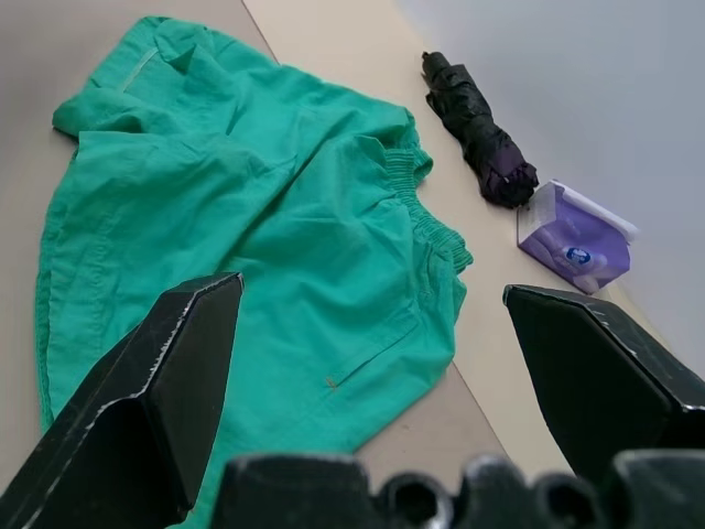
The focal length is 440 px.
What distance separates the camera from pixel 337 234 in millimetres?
318

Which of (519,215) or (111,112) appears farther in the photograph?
(519,215)

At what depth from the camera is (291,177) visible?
33.7cm

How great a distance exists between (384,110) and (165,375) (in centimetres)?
45.0

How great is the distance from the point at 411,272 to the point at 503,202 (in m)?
0.276

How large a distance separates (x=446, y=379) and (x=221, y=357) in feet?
0.917

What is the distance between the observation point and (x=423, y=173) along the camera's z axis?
19.12 inches

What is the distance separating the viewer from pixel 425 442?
0.956ft

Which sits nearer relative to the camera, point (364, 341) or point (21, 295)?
point (21, 295)

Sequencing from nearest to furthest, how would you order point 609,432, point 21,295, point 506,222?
point 609,432, point 21,295, point 506,222

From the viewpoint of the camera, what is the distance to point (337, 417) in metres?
0.262

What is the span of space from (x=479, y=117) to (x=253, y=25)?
312mm

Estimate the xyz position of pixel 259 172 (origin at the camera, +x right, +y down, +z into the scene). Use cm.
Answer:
(-6.4, -6.3, 30.5)

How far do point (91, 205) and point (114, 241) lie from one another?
0.073 ft

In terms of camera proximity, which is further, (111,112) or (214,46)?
(214,46)

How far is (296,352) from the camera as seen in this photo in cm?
27.4

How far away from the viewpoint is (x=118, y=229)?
0.240 m

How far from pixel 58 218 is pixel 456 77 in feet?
1.823

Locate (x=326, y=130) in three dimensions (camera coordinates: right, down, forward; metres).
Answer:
(-0.022, -0.121, 0.397)

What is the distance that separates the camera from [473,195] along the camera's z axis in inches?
21.54

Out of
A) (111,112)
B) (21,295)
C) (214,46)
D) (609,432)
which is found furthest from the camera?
(214,46)

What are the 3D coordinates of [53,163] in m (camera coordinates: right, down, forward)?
(-0.188, -0.063, 0.271)

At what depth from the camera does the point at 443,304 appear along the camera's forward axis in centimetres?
34.5
